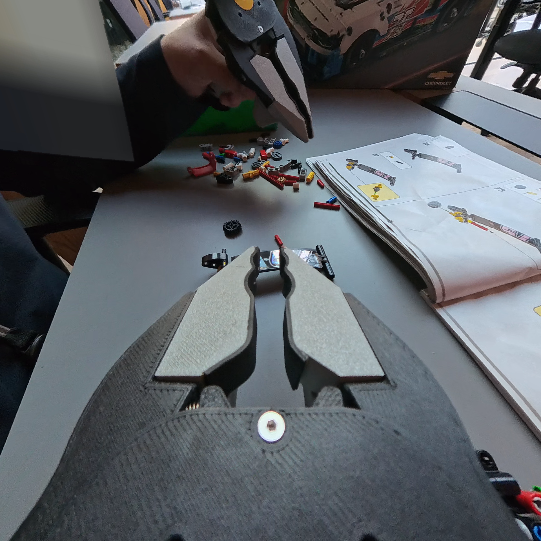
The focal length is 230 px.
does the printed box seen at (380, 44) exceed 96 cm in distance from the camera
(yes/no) no
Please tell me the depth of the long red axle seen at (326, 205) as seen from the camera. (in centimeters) 27.3 cm
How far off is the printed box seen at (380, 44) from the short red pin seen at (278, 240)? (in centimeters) 51.2 cm
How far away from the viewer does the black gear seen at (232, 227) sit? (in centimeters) 25.8 cm
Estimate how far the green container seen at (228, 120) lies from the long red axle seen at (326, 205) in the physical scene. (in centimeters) 27.7 cm
